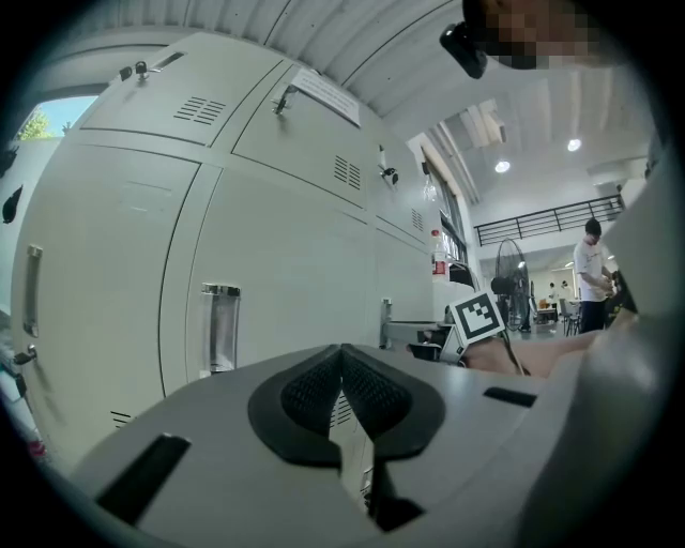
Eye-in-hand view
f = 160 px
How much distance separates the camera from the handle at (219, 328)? Around 14.9 centimeters.
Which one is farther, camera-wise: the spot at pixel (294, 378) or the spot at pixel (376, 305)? The spot at pixel (376, 305).
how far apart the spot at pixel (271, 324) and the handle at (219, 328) roughly 6.0 centimeters
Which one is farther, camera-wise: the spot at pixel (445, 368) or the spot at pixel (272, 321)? The spot at pixel (272, 321) is more distant.
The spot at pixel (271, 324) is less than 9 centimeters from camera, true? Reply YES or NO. NO
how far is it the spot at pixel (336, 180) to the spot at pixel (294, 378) roughly 31.1 centimeters
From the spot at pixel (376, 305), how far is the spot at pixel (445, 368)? They're about 23.9 centimeters apart.
